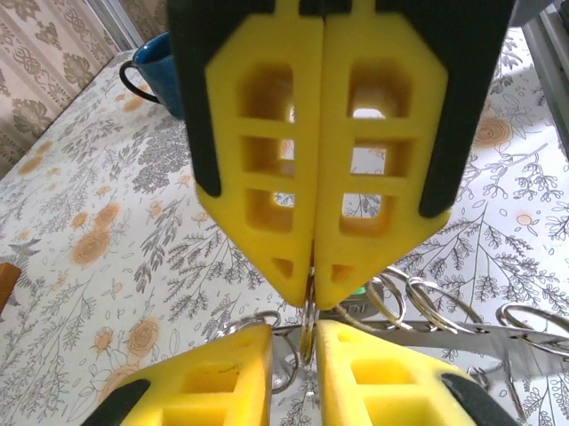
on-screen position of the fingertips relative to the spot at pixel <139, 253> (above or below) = below
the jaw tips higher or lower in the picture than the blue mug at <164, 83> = lower
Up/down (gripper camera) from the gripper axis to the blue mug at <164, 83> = up
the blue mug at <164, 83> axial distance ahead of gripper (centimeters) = 38.0
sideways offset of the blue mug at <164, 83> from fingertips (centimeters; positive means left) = 15.4
